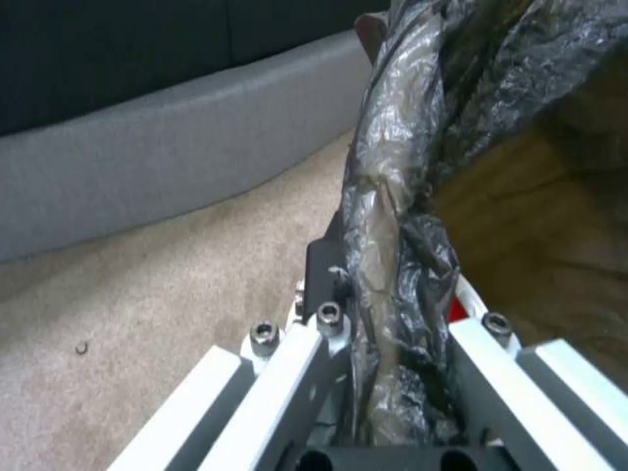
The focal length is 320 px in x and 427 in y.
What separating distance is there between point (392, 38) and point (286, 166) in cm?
53.6

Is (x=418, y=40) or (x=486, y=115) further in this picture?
(x=486, y=115)

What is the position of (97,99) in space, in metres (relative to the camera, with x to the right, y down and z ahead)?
(-0.290, -0.142, 0.418)

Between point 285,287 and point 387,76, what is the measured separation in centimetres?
40.2

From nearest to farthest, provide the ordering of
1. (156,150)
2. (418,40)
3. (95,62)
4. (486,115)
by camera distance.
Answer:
(418,40) < (486,115) < (95,62) < (156,150)

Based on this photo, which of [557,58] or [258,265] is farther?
[258,265]

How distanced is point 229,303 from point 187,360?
0.276 ft

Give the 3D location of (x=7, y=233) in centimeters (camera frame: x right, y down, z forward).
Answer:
(-44.3, -0.8, 45.1)

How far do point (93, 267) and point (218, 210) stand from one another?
0.206 metres

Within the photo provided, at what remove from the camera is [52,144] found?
0.413 m

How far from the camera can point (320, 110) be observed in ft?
2.103

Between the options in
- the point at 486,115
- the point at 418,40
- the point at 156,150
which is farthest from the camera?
the point at 156,150

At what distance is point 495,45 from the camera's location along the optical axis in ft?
0.452

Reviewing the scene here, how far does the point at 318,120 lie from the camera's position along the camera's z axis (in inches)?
25.53

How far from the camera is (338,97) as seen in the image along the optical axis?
0.658 metres

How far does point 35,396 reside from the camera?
1.265 feet

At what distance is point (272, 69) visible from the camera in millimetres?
538

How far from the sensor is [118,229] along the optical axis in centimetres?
52.5

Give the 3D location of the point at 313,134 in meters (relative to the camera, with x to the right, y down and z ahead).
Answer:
(-0.001, -0.165, 0.658)

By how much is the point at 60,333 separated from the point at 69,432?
0.114 metres

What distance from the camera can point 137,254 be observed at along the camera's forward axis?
1.688 feet

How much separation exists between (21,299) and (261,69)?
1.464ft

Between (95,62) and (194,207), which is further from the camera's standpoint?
(194,207)
